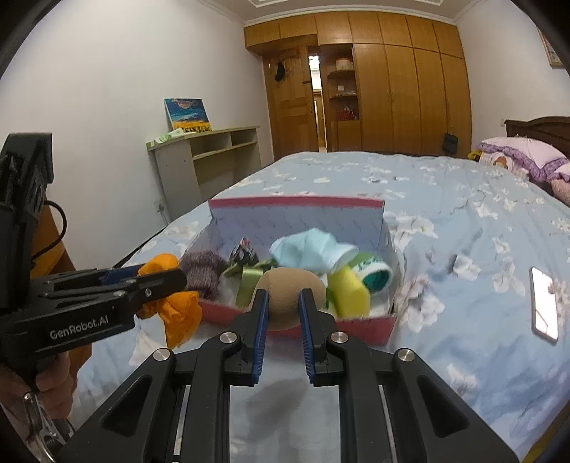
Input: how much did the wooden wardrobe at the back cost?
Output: i can't tell what the wardrobe cost from a photo.
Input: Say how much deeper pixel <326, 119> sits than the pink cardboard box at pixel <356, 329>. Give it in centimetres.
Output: About 277.5 centimeters.
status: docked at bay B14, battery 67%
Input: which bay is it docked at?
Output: it's docked at bay B14.
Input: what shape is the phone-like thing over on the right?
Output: it's a thin rectangle with rounded corners.
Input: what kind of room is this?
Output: looks like a bedroom
